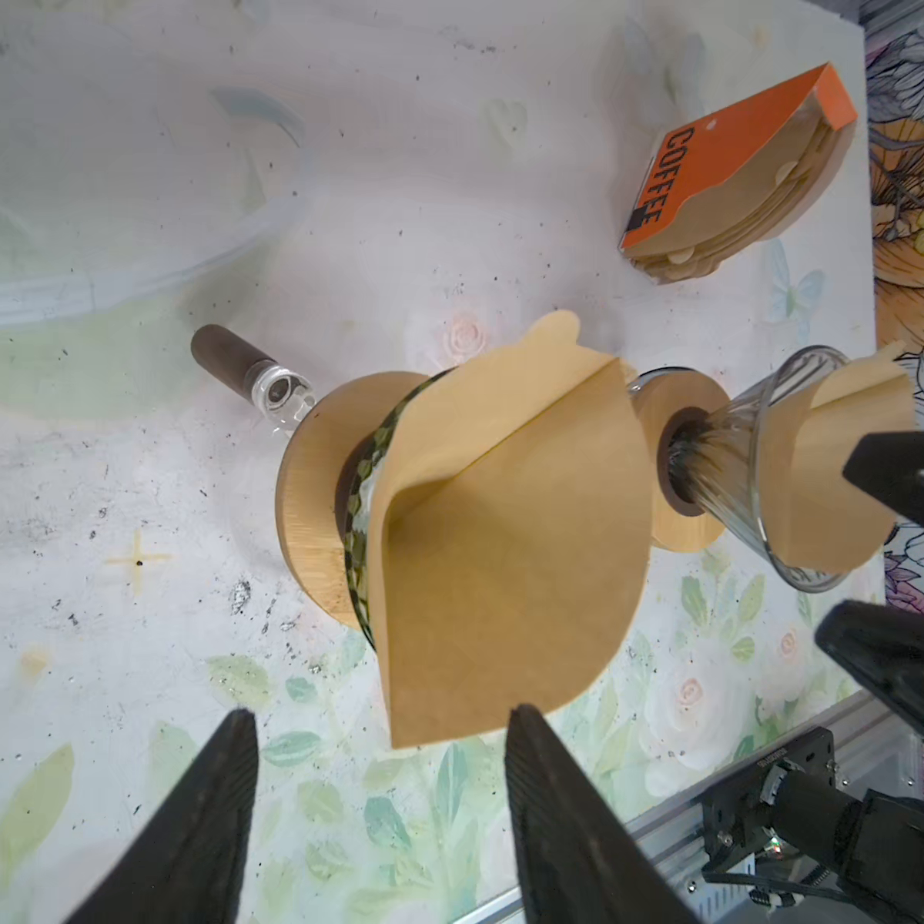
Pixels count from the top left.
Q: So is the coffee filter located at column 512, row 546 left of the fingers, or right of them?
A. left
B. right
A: B
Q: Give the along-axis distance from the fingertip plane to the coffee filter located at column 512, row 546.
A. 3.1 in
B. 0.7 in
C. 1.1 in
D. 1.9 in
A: A
